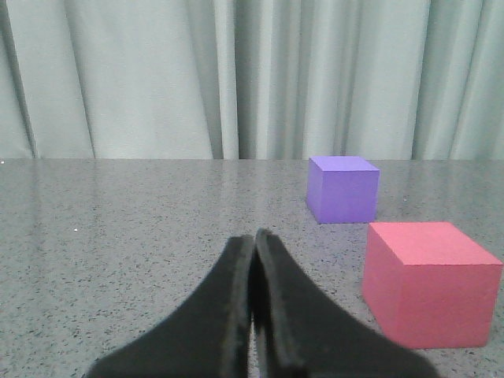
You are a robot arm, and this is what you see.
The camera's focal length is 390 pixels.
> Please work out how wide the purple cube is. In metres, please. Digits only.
0.080
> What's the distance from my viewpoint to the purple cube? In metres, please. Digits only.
0.410
